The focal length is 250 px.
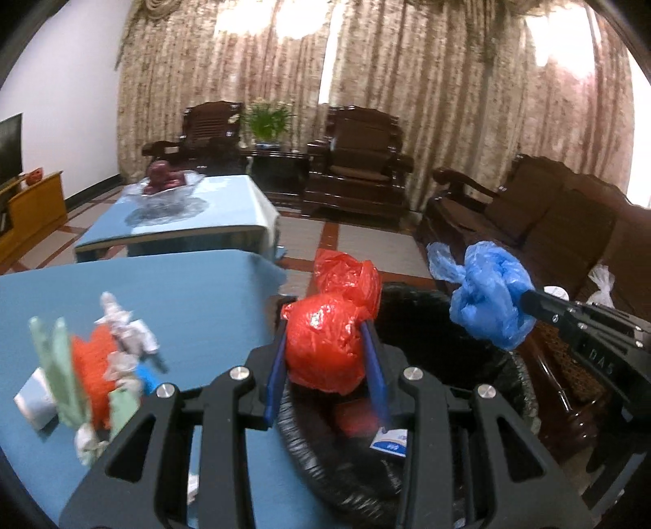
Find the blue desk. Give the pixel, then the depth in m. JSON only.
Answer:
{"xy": [195, 301], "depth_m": 0.337}

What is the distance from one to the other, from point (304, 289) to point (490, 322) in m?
1.089

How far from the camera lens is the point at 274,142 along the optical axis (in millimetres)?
1990

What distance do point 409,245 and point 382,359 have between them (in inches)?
72.78

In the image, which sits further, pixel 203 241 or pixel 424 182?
pixel 424 182

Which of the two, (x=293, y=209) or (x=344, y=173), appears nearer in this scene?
(x=344, y=173)

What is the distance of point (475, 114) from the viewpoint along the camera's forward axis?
2043 millimetres

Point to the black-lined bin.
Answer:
[500,390]

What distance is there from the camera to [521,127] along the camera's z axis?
1420 millimetres

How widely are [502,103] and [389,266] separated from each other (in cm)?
226.6

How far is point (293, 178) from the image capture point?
6.862ft

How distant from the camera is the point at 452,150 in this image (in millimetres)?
2293

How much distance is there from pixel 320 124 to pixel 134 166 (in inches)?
108.32

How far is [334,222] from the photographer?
6.498 ft

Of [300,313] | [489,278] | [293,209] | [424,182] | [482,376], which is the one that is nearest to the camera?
[300,313]

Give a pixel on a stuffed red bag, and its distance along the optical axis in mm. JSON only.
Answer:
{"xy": [325, 341], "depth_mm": 104}

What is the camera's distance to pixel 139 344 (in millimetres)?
231

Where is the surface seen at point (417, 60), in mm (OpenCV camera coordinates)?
(959, -2182, 1832)

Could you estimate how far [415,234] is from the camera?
75.44 inches

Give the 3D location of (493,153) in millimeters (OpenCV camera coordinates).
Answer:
(1752, -1187, 1998)
